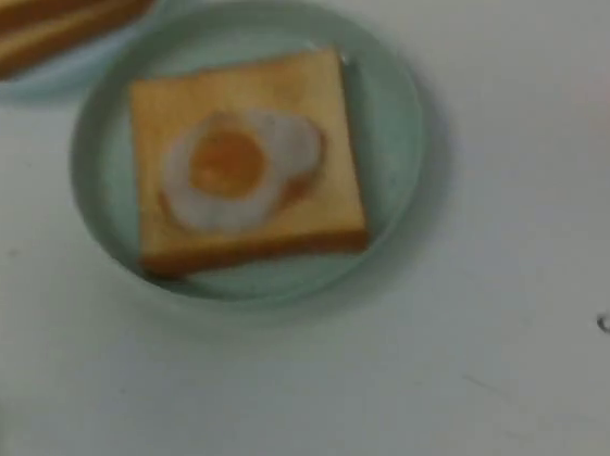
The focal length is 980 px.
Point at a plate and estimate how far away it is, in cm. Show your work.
Position in the image: (237, 30)
Edge pixels: (72, 151), (425, 151)
Size in the image = 425 - 72 = 353 px
True size ≈ 18.8 cm
Depth = focal length × true size / size in the image = 980 × 18.8 / 353 = 52.2 cm
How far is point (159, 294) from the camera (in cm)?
50.8
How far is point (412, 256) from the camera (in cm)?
49.6
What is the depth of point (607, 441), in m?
0.45
